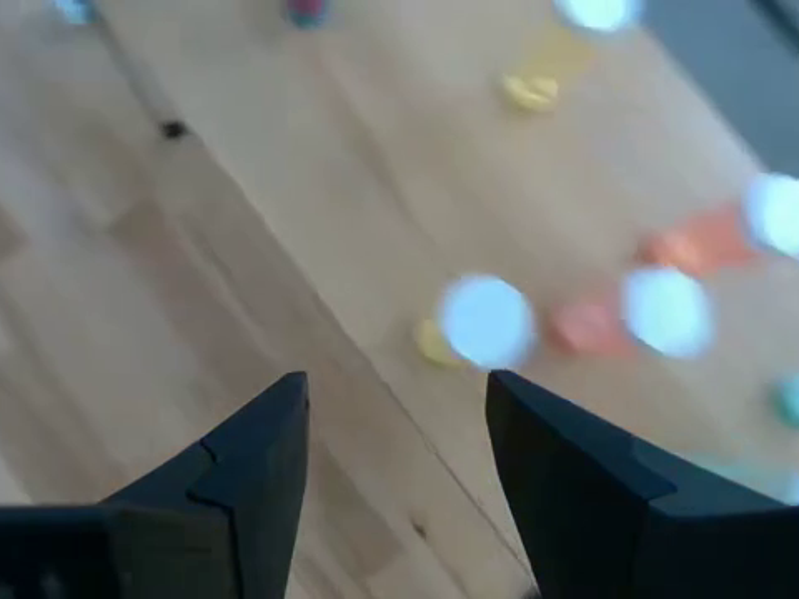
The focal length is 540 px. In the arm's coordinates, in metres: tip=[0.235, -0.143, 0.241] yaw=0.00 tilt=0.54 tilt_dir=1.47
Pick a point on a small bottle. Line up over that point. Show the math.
Small bottle: pixel (556, 60)
Spot straight below the gripper: (350, 395)
Offset right in the picture ≈ 0.069 m
Offset up in the picture ≈ 0.126 m
Picture right, in the arm's axes = (cos(yaw), sin(yaw)) = (cos(0.00), sin(0.00)) = (1.000, 0.000)
Picture up, in the arm's axes = (-sin(yaw), cos(yaw)) = (0.000, 1.000)
Move = offset right × picture right + offset up × picture up = 0.069 × (1.000, 0.000) + 0.126 × (0.000, 1.000) = (0.069, 0.126) m
Goal = tip + move = (0.235, -0.143) + (0.069, 0.126) = (0.304, -0.017) m
Distance to move = √(0.069² + 0.126²) = 0.144 m
Lined up before moving (within 0.02 m)? 0.144 ≥ 0.02, so no
